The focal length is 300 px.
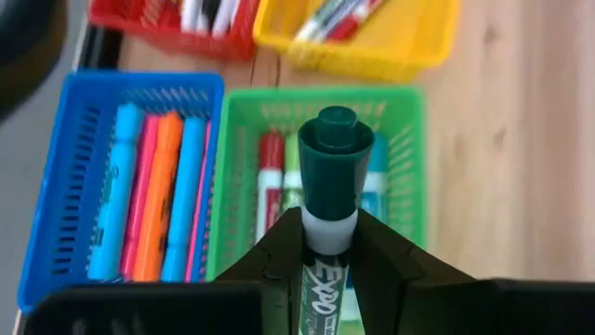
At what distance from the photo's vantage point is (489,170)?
0.660 ft

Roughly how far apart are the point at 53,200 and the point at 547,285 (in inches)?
9.81

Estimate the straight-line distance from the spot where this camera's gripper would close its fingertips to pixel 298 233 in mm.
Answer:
29

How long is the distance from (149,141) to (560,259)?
11.25 inches

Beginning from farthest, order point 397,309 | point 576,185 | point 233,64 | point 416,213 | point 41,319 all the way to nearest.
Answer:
1. point 233,64
2. point 576,185
3. point 416,213
4. point 397,309
5. point 41,319

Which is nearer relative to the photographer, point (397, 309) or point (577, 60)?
point (397, 309)

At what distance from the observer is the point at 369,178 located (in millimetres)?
194

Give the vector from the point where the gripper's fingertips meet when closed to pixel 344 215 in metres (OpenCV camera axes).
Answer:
(0.002, -0.007, -0.029)

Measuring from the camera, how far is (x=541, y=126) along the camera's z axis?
0.657 ft

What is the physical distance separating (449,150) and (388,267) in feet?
0.552

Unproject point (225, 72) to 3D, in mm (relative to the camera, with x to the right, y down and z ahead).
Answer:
(-60, -80, 243)

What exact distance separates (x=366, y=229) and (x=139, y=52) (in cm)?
26.4

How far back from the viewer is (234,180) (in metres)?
0.184

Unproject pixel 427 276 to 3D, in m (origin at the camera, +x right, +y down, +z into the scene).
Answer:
(0.026, 0.021, 0.060)

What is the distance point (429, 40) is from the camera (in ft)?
0.610

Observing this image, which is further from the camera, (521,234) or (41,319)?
(521,234)

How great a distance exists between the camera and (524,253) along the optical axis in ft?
0.624

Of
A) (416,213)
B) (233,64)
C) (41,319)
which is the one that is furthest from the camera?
(233,64)

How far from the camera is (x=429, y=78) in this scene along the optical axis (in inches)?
8.56

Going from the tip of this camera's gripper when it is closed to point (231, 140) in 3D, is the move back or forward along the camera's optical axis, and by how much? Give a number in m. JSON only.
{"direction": "forward", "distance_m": 0.069}

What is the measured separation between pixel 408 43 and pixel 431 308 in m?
0.217

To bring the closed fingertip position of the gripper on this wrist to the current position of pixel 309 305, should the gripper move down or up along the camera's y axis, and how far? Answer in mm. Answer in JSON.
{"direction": "down", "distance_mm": 26}

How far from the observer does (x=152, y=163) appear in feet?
0.712

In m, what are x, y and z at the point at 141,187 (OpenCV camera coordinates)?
(-0.113, 0.012, 0.216)

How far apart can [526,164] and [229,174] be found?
19.4 cm

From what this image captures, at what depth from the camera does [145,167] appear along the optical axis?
217 millimetres

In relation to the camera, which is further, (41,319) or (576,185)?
(576,185)
